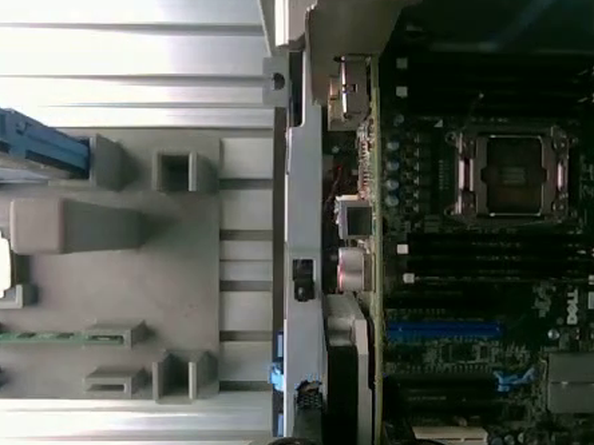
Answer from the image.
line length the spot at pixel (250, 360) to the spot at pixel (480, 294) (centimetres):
18.5
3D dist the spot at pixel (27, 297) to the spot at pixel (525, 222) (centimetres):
38.0
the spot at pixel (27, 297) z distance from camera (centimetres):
40.5
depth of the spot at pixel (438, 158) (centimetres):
39.4
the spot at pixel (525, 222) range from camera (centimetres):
38.8
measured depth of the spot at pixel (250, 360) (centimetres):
41.2
